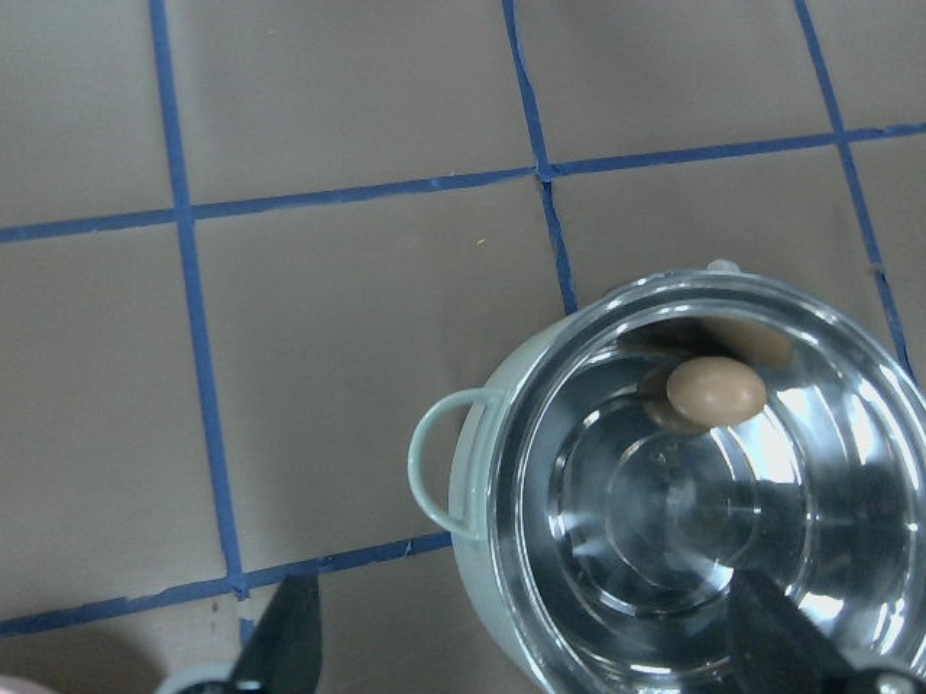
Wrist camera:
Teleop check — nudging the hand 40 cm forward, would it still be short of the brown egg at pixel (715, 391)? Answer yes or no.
no
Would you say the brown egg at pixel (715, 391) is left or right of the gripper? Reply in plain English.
To bring the tool in line with the brown egg at pixel (715, 391), nudge it right.
